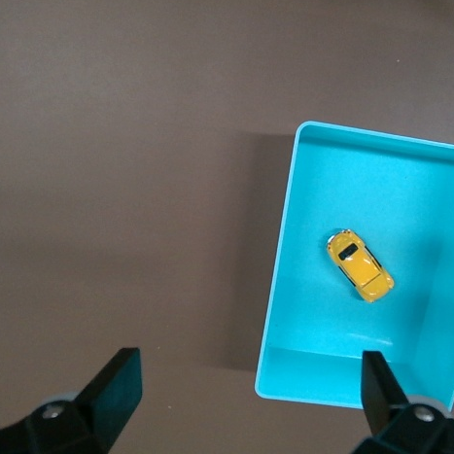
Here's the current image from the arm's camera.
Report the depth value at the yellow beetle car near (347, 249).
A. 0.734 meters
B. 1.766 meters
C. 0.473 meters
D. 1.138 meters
C
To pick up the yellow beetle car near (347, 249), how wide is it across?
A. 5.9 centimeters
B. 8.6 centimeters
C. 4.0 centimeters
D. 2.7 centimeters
C
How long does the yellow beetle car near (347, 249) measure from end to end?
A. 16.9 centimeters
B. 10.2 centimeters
B
